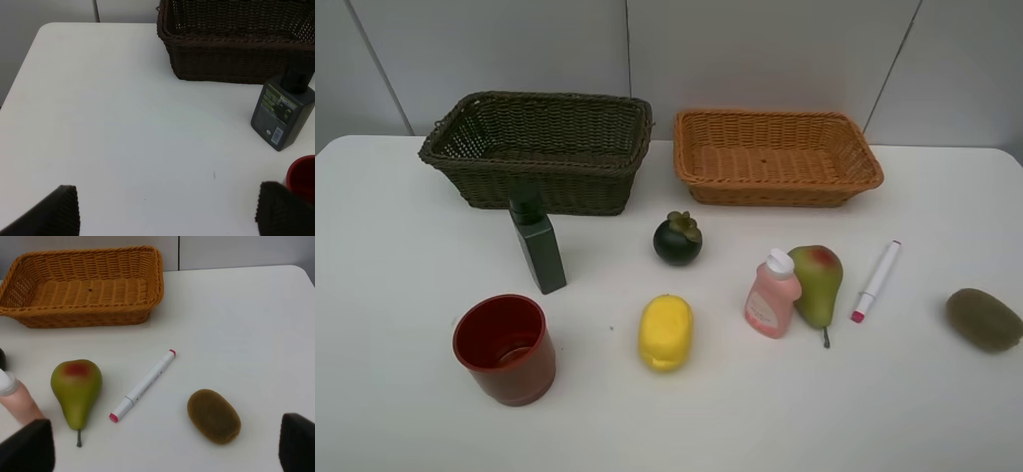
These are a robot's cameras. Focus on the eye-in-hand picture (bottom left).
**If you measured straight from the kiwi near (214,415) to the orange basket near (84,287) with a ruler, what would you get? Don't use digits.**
Sixteen inches.

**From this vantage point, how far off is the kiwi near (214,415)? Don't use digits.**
Fifteen inches.

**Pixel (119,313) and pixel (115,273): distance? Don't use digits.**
Seven inches.

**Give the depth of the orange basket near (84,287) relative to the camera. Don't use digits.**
Twenty-five inches.

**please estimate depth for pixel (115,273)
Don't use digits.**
Twenty-five inches.

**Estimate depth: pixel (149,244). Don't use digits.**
Twenty-five inches.

